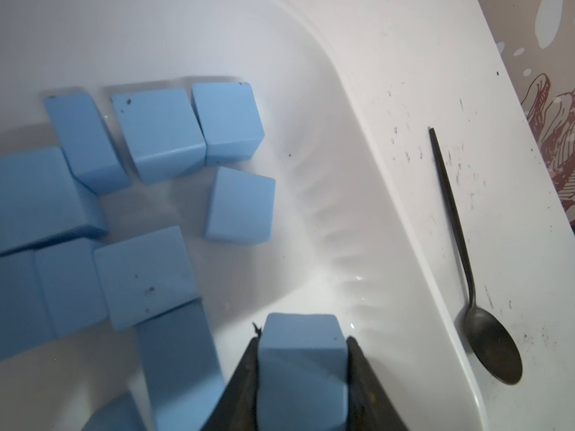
Query: Say how far point [166, 92] is from the light blue block at [301, 347]. (in inches) Use a full sentence.
Result: In the real scene, point [166, 92] and the light blue block at [301, 347] are separated by 4.5 inches, point to point.
Query: the light blue block at [301, 347] further from lens than point [464, 170]
Result: no
Query: The white tray at [334, 179] and point [166, 92]: which of them is farther from the lens? Use a full sentence.
Result: From the camera's viewpoint, the farther of the white tray at [334, 179] and point [166, 92] is the white tray at [334, 179].
Query: What's the camera's distance to point [86, 360]? (in inches) Tell me briefly.
Result: Point [86, 360] lies at roughly 4.4 inches from the camera.
Query: Depth of point [479, 70] from the viewer? (in inches) Tell me briefly.
Result: The depth of point [479, 70] is 11.2 inches.
